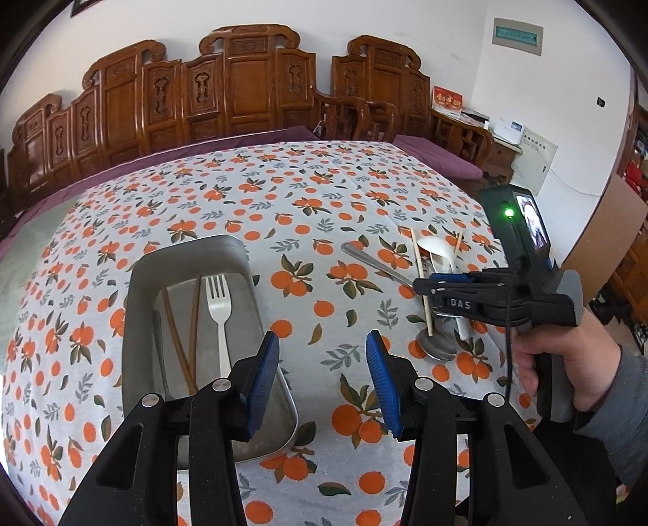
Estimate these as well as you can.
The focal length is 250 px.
Distance of the orange-print tablecloth at (308,202) from the lens (centimeters)? Digits only. Answer: 40.3
Find the distance between the purple cloth at (243,141) and the camera. Use centimeters. Digits only. Answer: 97.5
Farther one, the spot at (167,138) or the spot at (345,331)? Answer: spot at (167,138)
What's the 3D distance the purple cloth at (243,141) to the grey metal tray at (190,246) (centimeters)? Digits only. Answer: 96.5
Let me know the depth of the white plastic fork at (221,319). Use centimeters. Digits only. Answer: 23.0
